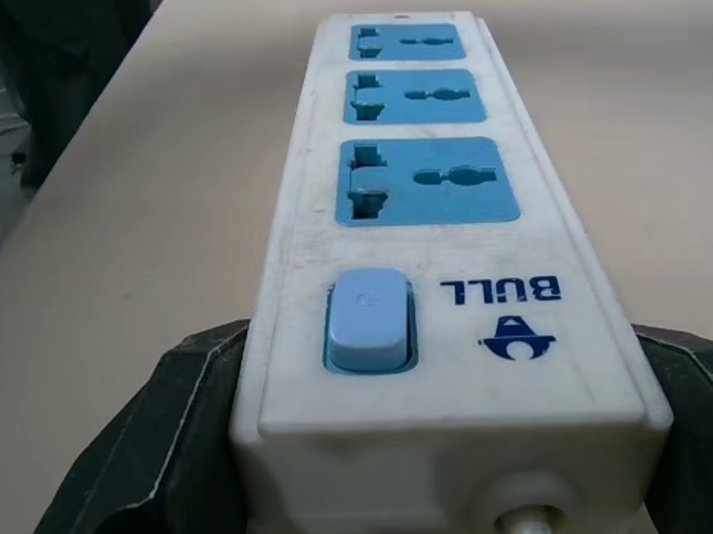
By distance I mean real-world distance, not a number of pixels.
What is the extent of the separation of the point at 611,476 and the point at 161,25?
0.986 ft

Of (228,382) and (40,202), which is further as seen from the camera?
(40,202)

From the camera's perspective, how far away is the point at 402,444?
0.069 m

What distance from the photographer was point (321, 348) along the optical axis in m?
0.077

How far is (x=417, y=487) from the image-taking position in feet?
0.237

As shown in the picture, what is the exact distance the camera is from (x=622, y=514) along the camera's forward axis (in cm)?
7.6

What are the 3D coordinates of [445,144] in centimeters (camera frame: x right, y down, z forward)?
(1.8, -2.5, 12.2)

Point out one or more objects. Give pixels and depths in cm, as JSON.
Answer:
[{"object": "blue switch", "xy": [368, 324], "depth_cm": 7.5}]

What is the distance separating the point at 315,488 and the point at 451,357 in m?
0.023

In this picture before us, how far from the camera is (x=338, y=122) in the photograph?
13.2cm

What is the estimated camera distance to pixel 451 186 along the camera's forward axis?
10.9cm

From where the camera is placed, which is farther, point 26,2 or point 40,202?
point 26,2

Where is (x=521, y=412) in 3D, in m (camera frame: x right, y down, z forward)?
(0.019, 0.017, 0.068)

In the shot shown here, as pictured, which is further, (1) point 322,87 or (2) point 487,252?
(1) point 322,87

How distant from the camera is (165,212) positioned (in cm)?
17.4

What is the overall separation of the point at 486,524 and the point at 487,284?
32 mm

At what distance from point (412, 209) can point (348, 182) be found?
1.5 centimetres

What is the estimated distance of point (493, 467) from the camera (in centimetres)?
7.0
